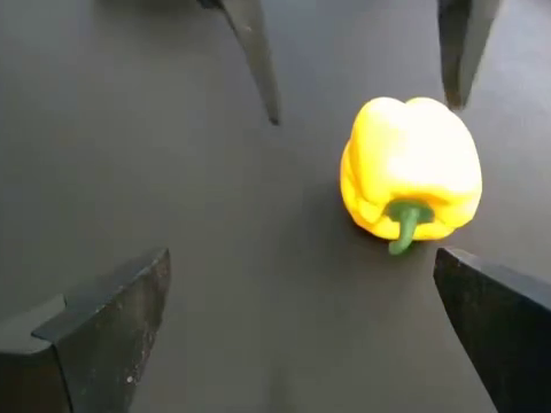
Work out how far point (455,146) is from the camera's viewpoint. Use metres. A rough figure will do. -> about 0.18 m
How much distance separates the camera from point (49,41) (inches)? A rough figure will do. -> about 15 in
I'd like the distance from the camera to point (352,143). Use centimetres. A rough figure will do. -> about 21 cm
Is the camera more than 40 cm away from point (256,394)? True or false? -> false
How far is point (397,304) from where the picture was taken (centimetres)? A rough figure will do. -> about 21 cm
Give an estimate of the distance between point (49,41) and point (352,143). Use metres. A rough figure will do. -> about 0.34 m
